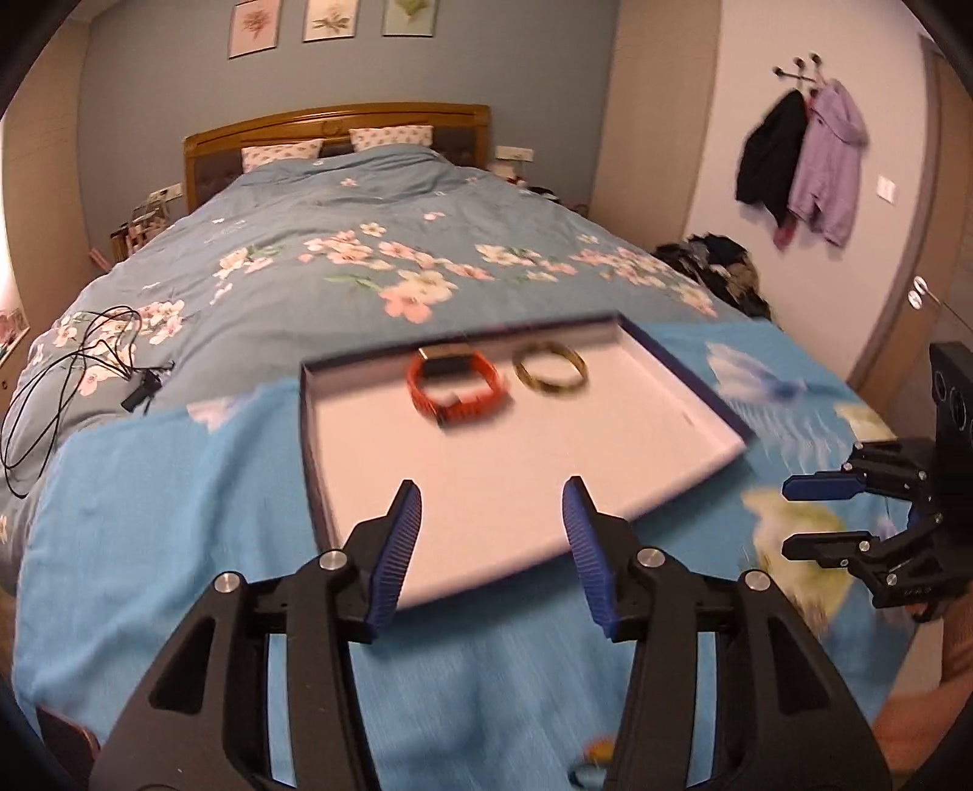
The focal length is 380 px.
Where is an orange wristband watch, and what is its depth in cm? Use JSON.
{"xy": [457, 358], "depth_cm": 28.8}
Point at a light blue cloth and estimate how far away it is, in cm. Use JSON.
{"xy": [488, 687], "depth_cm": 13.1}
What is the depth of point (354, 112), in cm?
151.9
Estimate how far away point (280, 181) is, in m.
1.318
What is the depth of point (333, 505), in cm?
19.8
